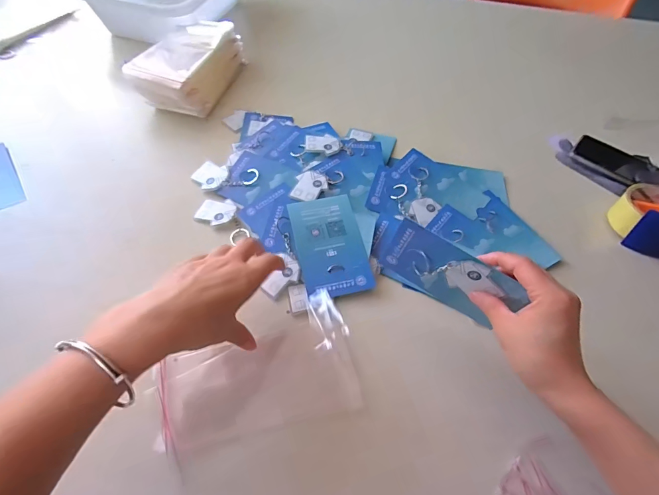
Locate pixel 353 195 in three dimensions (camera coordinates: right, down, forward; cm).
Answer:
(3.3, -7.1, 51.4)

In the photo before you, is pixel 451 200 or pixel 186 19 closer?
pixel 451 200

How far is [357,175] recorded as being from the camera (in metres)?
0.533

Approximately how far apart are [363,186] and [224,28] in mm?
421

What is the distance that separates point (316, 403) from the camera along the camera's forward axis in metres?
0.392

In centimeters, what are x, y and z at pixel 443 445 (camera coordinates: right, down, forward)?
(11.0, 19.0, 36.3)

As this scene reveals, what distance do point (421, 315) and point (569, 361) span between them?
15.9cm

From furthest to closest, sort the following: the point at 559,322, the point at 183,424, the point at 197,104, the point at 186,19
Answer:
1. the point at 186,19
2. the point at 197,104
3. the point at 183,424
4. the point at 559,322

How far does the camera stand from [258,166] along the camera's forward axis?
0.531m

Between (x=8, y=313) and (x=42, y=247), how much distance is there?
0.313 ft

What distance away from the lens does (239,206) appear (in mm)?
507

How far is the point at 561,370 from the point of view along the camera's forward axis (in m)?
0.289

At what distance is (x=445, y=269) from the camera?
1.166 ft

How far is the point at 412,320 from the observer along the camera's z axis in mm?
421

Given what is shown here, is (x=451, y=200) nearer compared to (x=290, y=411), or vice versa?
(x=290, y=411)

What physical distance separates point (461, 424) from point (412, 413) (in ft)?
0.152

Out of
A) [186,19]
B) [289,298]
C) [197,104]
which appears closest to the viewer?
[289,298]

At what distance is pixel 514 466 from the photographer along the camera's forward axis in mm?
339

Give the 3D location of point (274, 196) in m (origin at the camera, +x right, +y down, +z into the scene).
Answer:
(-0.073, -0.069, 0.507)

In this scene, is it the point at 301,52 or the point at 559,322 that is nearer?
the point at 559,322

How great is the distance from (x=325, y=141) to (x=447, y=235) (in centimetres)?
22.3

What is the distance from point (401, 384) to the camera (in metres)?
0.392

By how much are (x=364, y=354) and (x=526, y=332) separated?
0.167m
